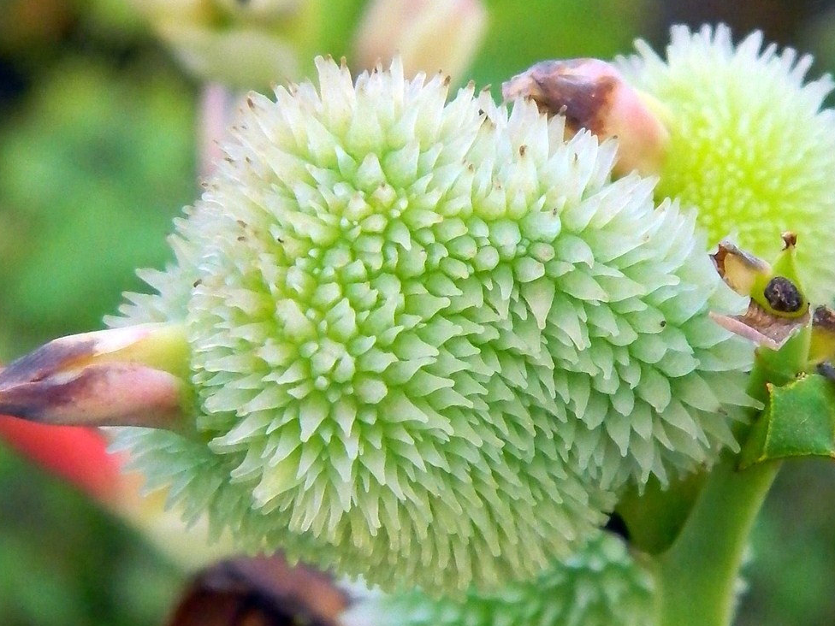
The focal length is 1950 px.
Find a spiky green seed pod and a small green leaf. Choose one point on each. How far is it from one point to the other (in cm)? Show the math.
Spiky green seed pod: at (435, 336), depth ≈ 9.2 cm
Small green leaf: at (796, 422), depth ≈ 9.5 cm
Gap across the image ≈ 1.8 cm
Depth gap = 9.5 - 9.2 = 0.3 cm
Distance = √(gap across the image² + depth gap²) = √(1.8² + 0.3²) = 1.8 cm
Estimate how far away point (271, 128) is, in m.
0.095
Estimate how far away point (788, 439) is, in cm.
9.5
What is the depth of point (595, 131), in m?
0.099
